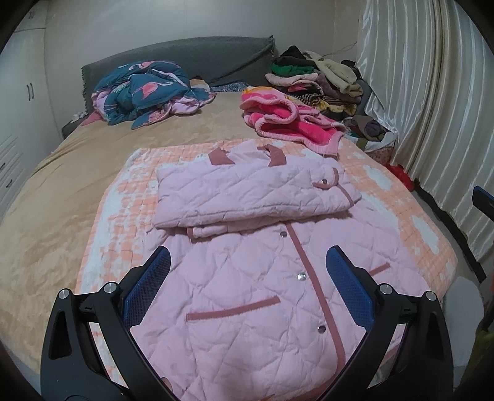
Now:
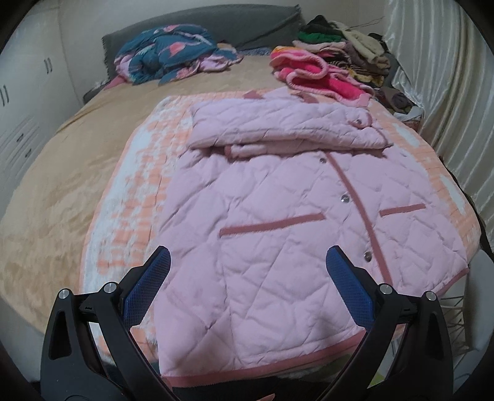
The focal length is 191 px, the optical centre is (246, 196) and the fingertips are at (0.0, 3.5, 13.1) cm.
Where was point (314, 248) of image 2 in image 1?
[267, 330]
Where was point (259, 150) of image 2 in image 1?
[220, 230]
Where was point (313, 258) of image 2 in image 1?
[266, 339]
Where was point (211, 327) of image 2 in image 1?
[186, 389]
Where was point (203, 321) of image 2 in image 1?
[180, 386]
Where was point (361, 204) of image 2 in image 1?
[317, 280]
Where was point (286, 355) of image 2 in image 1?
out of view
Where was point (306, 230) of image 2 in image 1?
[260, 315]
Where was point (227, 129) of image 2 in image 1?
[187, 211]
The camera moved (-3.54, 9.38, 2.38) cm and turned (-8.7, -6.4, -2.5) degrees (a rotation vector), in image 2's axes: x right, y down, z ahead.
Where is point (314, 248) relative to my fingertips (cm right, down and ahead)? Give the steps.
Match in image 1: (267, 330)
Lens distortion: too large to triangulate
Depth ≈ 22.1 cm
Right of the camera ≈ 8.5 cm
Down from the camera ≈ 6.5 cm
Offset = (right, down, depth) − fingertips = (8.5, 6.5, 22.1) − (0.0, 3.5, 13.1) = (8.5, 3.0, 9.0) cm
Between the fingers? no
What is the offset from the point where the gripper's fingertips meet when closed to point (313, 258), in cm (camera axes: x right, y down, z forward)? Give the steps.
Match in image 1: (266, 339)
Lens distortion: too large to triangulate
Depth ≈ 21.2 cm
Right of the camera ≈ 8.1 cm
Down from the camera ≈ 7.6 cm
Offset = (right, down, depth) − fingertips = (8.1, 7.6, 21.2) − (0.0, 3.5, 13.1) = (8.1, 4.1, 8.1) cm
Between the fingers? no
